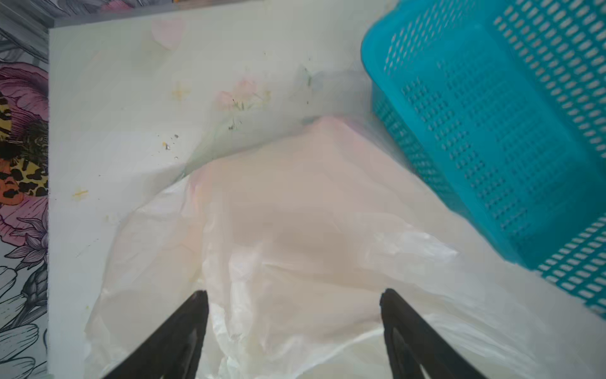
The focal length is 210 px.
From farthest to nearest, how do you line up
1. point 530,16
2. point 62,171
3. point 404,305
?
point 62,171 > point 530,16 > point 404,305

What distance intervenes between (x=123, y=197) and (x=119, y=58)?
0.201m

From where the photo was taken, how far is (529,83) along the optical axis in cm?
29.4

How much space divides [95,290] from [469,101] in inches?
22.79

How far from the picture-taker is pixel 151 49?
1.074 ft

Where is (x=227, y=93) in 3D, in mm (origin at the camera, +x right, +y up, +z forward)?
(-101, 123, 316)

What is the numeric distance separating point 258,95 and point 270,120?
0.132 feet

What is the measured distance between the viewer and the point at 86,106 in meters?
0.322

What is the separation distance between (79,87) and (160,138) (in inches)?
6.01

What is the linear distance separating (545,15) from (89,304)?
26.77 inches

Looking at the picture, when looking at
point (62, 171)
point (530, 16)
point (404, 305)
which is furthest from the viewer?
point (62, 171)

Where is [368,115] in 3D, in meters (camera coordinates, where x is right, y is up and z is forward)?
(0.105, 0.090, 0.305)

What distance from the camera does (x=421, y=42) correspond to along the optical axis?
0.263 meters

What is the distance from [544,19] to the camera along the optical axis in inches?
10.05

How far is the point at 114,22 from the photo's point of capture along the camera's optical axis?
0.334m

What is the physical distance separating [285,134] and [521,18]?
1.085ft

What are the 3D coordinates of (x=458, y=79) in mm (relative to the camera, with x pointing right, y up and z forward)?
(232, 137, 301)

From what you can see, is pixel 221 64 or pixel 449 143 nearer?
pixel 449 143

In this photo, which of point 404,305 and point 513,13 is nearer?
point 404,305

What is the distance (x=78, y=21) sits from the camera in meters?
0.348

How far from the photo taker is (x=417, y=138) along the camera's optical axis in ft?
0.632

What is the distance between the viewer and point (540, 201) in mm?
283

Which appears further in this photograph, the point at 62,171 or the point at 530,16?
the point at 62,171
